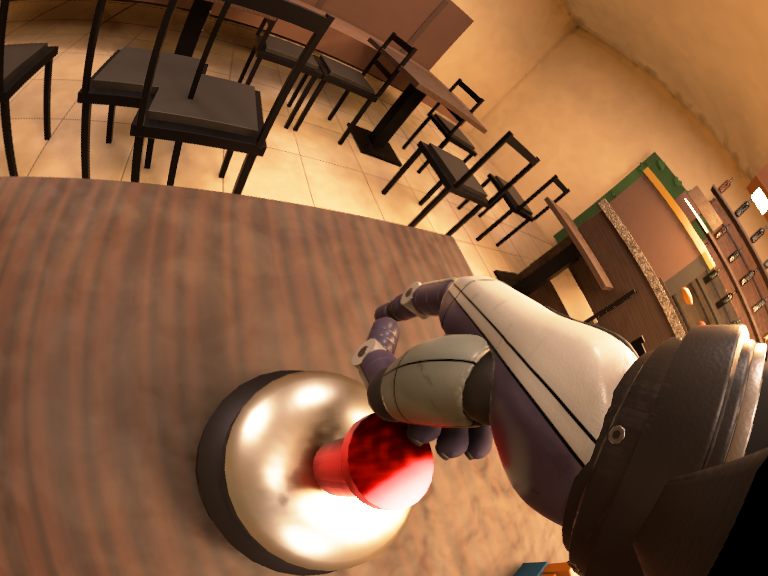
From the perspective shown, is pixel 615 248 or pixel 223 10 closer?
pixel 223 10

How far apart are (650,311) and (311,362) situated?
2.651 metres

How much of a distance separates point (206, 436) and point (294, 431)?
0.058 metres

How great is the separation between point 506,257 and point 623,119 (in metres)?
3.779

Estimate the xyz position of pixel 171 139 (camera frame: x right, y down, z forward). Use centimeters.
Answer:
(-61.4, -42.9, 67.8)

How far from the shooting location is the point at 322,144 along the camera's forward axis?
79.49 inches

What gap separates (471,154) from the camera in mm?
2681

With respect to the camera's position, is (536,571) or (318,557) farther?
(536,571)

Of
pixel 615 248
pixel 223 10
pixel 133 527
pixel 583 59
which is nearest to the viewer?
pixel 133 527

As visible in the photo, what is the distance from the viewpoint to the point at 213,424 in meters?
0.151

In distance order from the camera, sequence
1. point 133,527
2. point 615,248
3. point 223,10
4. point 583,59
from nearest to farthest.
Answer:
point 133,527 → point 223,10 → point 615,248 → point 583,59

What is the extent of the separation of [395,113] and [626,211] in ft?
8.033

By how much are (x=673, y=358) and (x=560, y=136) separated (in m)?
6.065

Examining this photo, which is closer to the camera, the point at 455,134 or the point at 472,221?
the point at 455,134

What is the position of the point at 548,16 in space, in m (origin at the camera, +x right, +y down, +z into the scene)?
(3.036, -5.011, 3.579)

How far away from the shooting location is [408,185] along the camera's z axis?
2.444 m

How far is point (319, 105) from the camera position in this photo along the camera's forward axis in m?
2.399

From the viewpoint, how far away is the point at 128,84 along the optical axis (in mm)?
589

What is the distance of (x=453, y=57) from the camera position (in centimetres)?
423.9

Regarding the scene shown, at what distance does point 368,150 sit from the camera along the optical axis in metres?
2.322

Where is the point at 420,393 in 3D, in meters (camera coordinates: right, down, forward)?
(0.011, 0.031, 0.088)

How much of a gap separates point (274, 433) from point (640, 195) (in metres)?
3.531

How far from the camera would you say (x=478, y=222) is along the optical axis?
2963mm
